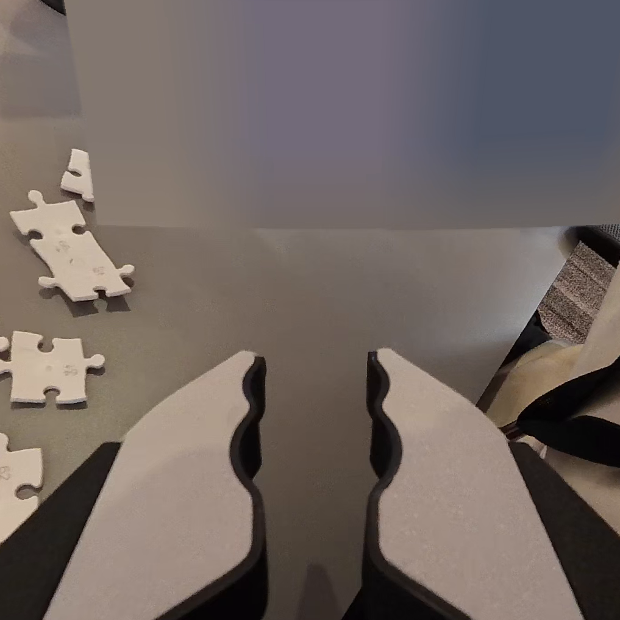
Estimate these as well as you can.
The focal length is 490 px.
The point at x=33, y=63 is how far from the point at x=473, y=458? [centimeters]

approximately 33.1 centimeters

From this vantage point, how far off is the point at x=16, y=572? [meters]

approximately 0.065 meters

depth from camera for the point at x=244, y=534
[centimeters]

approximately 7.0 centimeters

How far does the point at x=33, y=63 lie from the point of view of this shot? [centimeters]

approximately 30.8 centimeters

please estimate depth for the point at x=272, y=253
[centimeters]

approximately 27.8 centimeters

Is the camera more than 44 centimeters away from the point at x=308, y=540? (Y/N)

N

